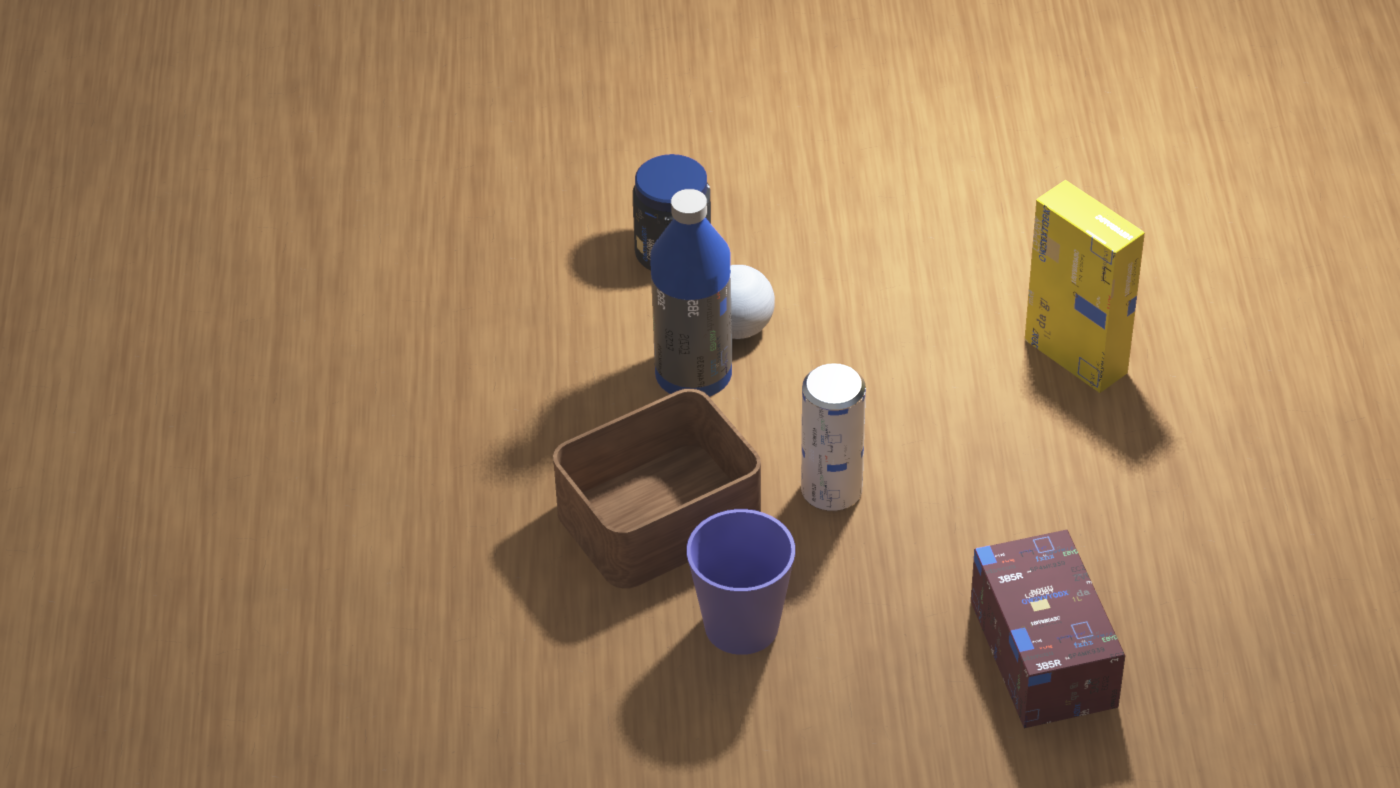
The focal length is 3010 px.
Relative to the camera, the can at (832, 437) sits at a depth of 2.51 metres.
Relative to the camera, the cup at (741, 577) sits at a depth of 2.50 metres.
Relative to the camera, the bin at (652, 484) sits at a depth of 2.61 metres.
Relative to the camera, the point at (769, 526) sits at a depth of 2.46 metres.
